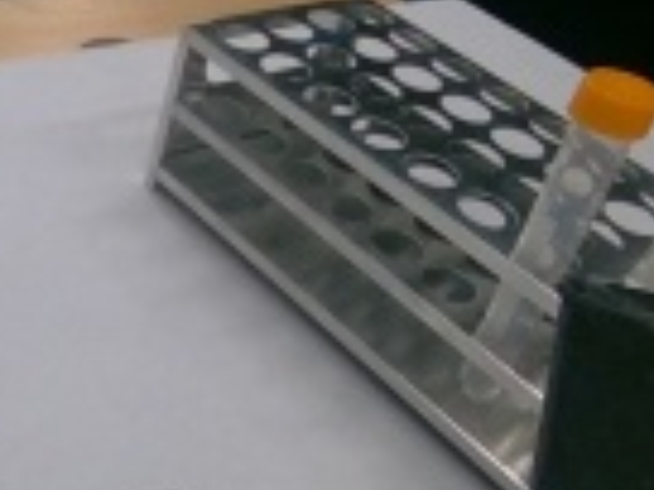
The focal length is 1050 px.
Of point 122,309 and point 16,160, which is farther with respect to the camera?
point 16,160

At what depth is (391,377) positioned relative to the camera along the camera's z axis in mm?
364

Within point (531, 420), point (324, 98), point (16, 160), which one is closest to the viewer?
point (531, 420)

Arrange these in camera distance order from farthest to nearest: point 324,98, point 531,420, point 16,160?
point 16,160
point 324,98
point 531,420

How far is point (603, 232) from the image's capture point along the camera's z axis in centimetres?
35.4

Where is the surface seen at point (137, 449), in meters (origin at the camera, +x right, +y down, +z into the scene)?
(-0.058, 0.063, 0.316)

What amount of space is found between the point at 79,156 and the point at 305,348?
0.134 m

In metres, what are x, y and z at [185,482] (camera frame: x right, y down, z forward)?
(-0.042, 0.072, 0.312)

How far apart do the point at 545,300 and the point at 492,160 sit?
68mm

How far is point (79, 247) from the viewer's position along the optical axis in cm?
38.8

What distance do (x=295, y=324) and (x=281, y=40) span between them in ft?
0.352

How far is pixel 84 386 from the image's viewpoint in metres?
0.329

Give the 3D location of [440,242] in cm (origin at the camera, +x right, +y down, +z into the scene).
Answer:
(3.5, 0.0, 36.4)

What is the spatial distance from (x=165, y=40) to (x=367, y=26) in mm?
151

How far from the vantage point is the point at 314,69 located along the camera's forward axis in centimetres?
39.7

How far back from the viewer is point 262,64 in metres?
0.389

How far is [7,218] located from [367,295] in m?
0.137

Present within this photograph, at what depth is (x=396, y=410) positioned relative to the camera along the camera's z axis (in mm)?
370

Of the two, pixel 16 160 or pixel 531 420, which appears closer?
pixel 531 420

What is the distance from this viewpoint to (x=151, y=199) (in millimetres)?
428

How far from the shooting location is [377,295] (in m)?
0.379

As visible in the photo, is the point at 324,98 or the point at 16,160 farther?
the point at 16,160

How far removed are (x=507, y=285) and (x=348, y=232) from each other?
59 millimetres
